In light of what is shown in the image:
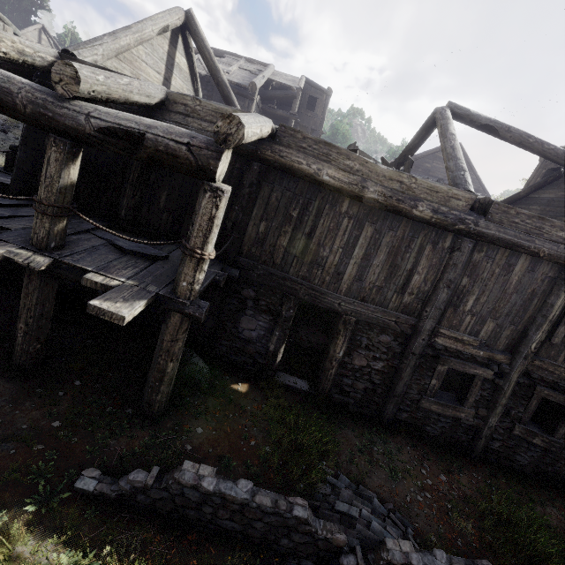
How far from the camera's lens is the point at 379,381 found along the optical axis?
700 centimetres

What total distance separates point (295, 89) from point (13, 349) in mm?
20825

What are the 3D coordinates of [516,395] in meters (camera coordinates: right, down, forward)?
(5.73, 2.75, 6.91)

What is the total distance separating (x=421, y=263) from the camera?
6.23 meters

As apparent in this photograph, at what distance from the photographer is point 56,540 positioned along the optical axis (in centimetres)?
316

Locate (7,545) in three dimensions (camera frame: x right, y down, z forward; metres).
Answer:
(-2.87, 2.74, 2.94)

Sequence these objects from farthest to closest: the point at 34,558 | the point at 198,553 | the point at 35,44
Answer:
1. the point at 35,44
2. the point at 198,553
3. the point at 34,558

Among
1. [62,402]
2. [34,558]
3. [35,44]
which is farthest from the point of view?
[35,44]

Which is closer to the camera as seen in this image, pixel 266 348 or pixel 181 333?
pixel 181 333

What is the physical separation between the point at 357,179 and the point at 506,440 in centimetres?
755

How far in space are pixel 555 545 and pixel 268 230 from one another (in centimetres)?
828

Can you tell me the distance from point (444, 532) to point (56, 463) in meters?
6.48

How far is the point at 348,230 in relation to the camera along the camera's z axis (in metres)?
6.18

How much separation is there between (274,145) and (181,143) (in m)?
2.48

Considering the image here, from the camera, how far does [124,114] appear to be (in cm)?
387

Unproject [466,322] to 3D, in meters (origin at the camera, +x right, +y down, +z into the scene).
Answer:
(4.23, 0.92, 6.50)

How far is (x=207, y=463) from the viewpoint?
15.3 feet

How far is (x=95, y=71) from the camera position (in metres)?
3.99

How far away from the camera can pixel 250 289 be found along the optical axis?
662cm

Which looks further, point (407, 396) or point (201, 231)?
point (407, 396)

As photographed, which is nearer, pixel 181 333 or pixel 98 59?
pixel 181 333

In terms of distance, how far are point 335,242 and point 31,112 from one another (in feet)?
17.5

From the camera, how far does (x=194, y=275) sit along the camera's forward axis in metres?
4.28
